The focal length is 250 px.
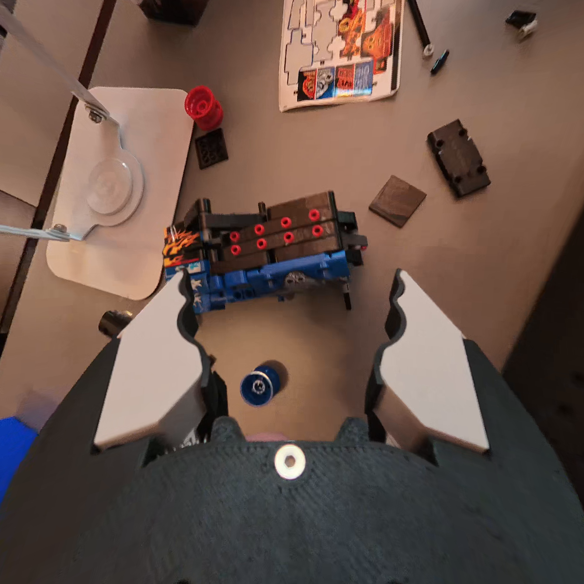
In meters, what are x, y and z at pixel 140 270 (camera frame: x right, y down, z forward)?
(-0.163, -0.023, 0.263)

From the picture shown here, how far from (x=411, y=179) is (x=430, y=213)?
0.032 m

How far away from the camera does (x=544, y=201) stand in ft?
0.583

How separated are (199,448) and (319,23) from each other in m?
0.330

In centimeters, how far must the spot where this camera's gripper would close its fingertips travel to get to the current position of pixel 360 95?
17.5

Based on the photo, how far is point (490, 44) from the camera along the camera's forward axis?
0.189 meters

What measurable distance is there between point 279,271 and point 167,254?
10.1 cm

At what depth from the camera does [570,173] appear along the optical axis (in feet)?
0.572

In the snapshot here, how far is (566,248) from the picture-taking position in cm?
17.0

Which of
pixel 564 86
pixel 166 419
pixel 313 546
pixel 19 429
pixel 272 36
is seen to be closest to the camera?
pixel 313 546

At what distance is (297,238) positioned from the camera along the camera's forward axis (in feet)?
0.439

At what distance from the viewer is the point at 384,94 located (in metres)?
0.204

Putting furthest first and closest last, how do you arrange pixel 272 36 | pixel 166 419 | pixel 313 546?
pixel 272 36 > pixel 166 419 > pixel 313 546

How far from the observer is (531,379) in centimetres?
16.4

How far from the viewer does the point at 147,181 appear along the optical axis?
0.866 feet

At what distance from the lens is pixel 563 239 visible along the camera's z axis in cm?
17.4

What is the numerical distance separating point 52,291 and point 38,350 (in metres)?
0.076

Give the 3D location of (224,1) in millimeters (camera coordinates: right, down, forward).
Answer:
(-69, -296, 250)

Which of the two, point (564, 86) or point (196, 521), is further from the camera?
point (564, 86)

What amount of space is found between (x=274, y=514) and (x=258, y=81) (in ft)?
1.026

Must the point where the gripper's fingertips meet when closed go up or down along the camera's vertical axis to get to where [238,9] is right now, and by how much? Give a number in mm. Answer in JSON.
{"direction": "up", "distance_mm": 267}

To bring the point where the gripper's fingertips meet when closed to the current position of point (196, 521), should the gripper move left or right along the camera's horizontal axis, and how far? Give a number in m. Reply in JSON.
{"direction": "left", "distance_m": 0.016}

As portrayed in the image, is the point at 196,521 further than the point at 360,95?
No

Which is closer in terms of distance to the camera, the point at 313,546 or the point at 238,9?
the point at 313,546

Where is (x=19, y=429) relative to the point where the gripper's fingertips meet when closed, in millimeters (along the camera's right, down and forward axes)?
(-327, 180, 142)

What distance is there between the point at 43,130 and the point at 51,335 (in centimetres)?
25.9

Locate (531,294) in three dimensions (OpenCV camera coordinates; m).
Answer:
(0.174, 0.002, 0.178)
